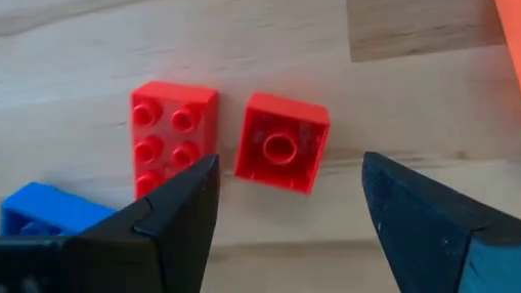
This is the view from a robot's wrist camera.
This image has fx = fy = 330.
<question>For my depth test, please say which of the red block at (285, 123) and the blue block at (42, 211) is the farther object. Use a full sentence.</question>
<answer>Measured from the camera, the farther of the red block at (285, 123) and the blue block at (42, 211) is the blue block.</answer>
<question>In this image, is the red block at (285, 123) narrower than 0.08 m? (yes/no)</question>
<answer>yes</answer>
